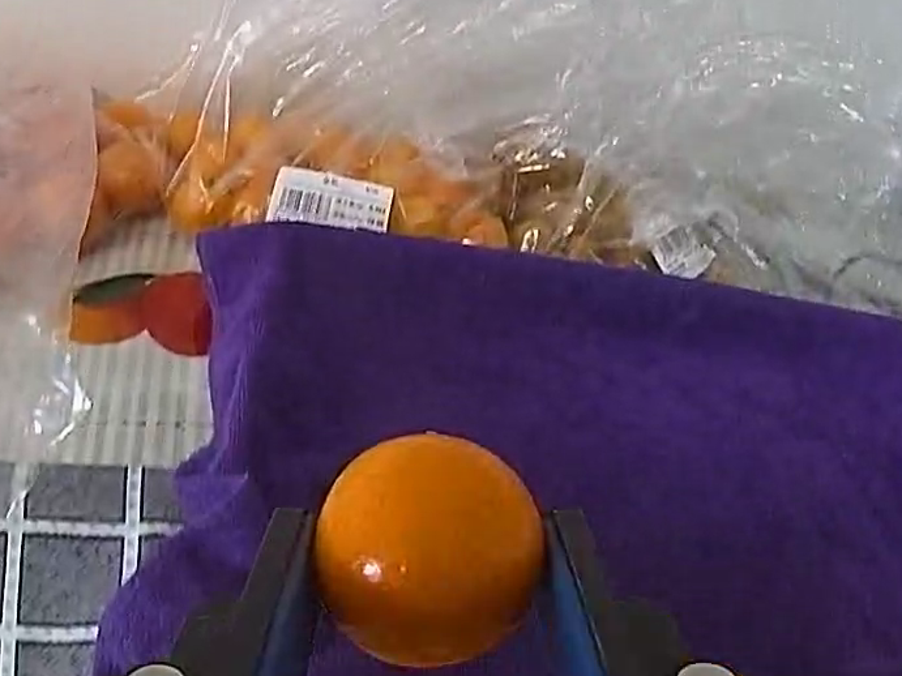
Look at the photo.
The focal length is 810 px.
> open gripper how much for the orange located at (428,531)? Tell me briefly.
Probably around 1.2 in.
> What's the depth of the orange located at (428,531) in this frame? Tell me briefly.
4.0 in from the camera.
